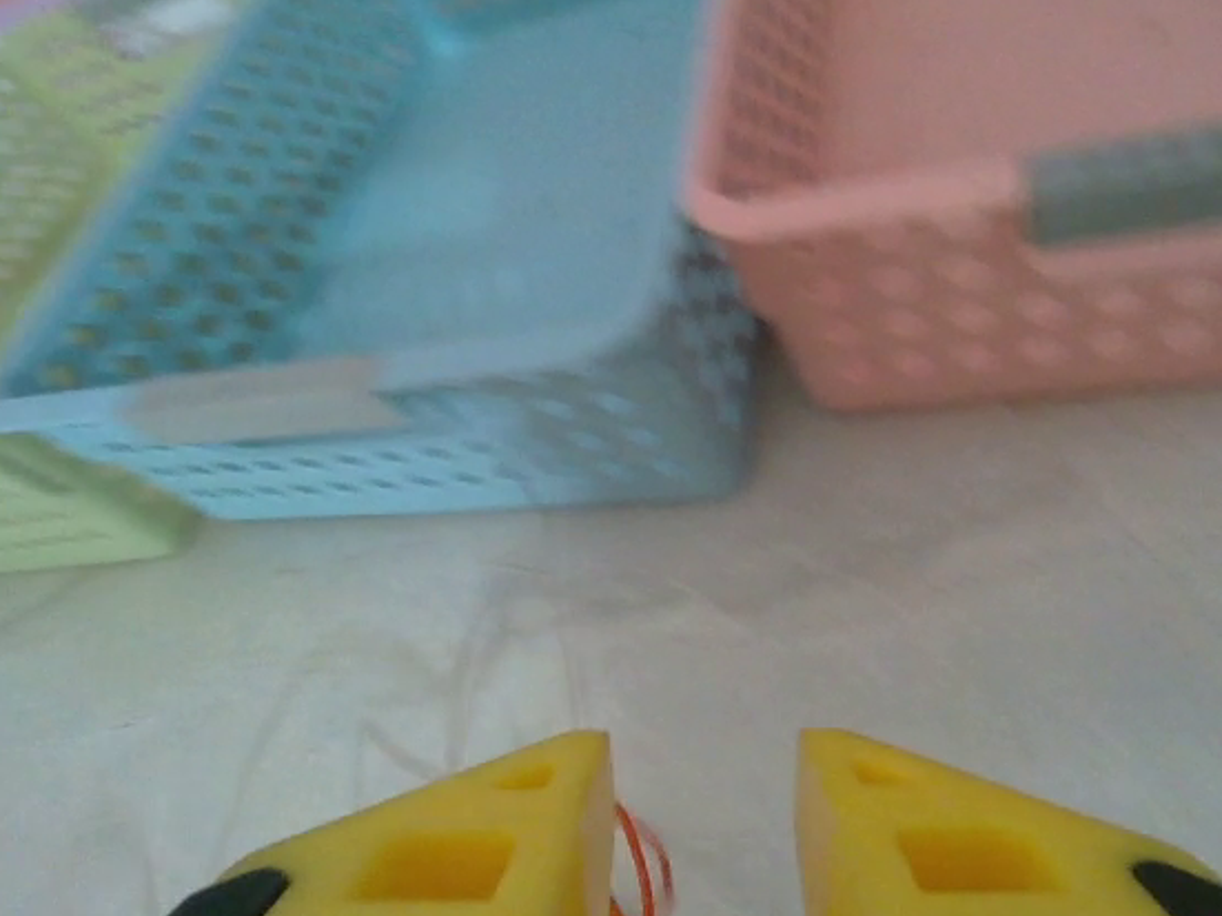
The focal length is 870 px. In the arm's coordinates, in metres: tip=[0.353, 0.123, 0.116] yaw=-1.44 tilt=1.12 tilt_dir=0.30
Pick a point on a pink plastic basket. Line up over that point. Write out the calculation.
Pink plastic basket: at (996, 76)
Where the gripper would land: (876, 913)
Offset right in the image ≈ 0.073 m
Offset up in the image ≈ 0.239 m
Image right, in the arm's axes = (cos(yaw), sin(yaw)) = (cos(-1.44), sin(-1.44)) = (0.130, -0.991)
Image up, in the arm's axes = (-sin(yaw), cos(yaw)) = (0.991, 0.130)
Move = offset right × image right + offset up × image up = 0.073 × (0.130, -0.991) + 0.239 × (0.991, 0.130) = (0.246, -0.041) m
Target = tip + move = (0.353, 0.123) + (0.246, -0.041) = (0.599, 0.082) m
Distance to move = √(0.246² + (-0.041)²) = 0.249 m
Already lined up (within 0.02 m)? 0.249 ≥ 0.02, so no
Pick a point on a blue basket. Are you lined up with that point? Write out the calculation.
Blue basket: at (395, 278)
Where the gripper would land: (876, 913)
Offset right in the image ≈ -0.157 m
Offset up in the image ≈ 0.229 m
Image right, in the arm's axes = (cos(yaw), sin(yaw)) = (cos(-1.44), sin(-1.44)) = (0.130, -0.991)
Image up, in the arm's axes = (-sin(yaw), cos(yaw)) = (0.991, 0.130)
Move = offset right × image right + offset up × image up = -0.157 × (0.130, -0.991) + 0.229 × (0.991, 0.130) = (0.207, 0.185) m
Target = tip + move = (0.353, 0.123) + (0.207, 0.185) = (0.560, 0.308) m
Distance to move = √(0.207² + 0.185²) = 0.278 m
Lined up (within 0.02 m)? 0.278 ≥ 0.02, so no
